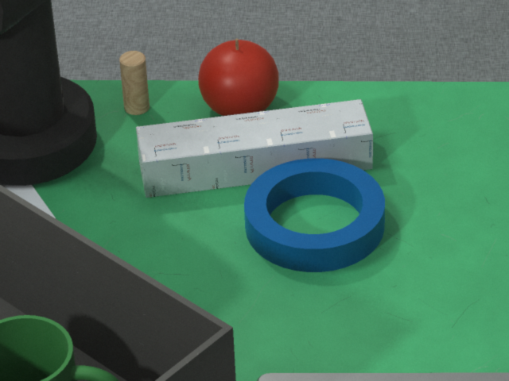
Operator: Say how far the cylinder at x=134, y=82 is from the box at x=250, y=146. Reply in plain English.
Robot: The vector from the cylinder at x=134, y=82 to the box at x=250, y=146 has a length of 0.14 m.
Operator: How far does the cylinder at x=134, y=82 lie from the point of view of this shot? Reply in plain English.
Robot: In camera coordinates, the cylinder at x=134, y=82 has a depth of 1.61 m.
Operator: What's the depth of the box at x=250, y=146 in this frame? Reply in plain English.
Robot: The z-distance from the camera to the box at x=250, y=146 is 1.53 m.
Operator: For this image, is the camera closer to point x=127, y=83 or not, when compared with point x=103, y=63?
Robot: yes
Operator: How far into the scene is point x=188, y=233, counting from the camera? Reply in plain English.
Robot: Point x=188, y=233 is at a depth of 1.51 m.
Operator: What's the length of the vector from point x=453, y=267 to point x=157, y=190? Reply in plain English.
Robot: The vector from point x=453, y=267 to point x=157, y=190 has a length of 0.25 m.
